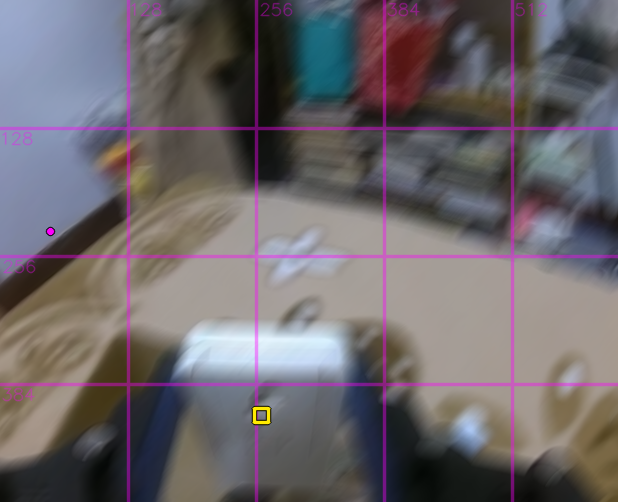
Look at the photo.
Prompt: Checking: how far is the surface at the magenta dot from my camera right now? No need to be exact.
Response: 116 centimeters

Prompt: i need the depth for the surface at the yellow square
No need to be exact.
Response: 11 centimeters

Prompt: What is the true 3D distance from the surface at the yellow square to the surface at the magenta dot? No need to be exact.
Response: 134 centimeters

